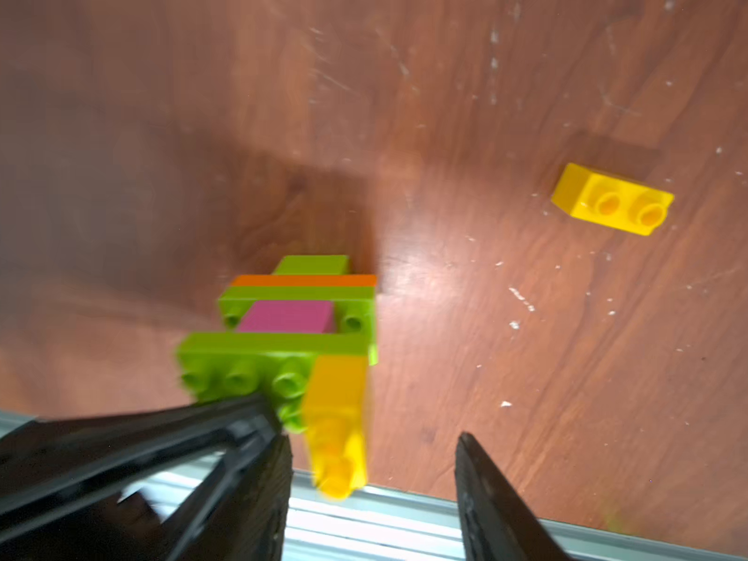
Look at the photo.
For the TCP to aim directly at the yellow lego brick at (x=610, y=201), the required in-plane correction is 3 inches right and 2 inches up.
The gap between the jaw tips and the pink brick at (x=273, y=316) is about 2 inches.
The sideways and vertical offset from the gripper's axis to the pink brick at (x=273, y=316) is 1 inch left and 1 inch up.
